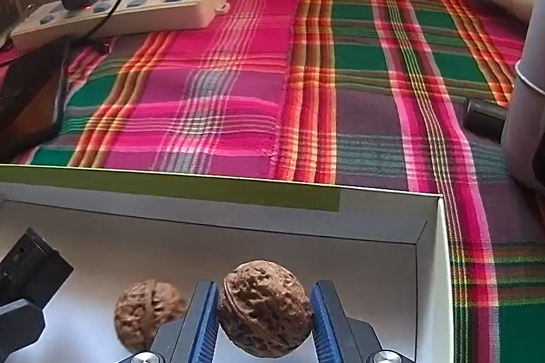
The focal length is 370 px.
The depth of the walnut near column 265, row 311 relative to the plaid cloth near column 324, row 79, from the camera's perspective: closer.
The vertical direction in the picture that takes the walnut to the plaid cloth near column 324, row 79 is up.
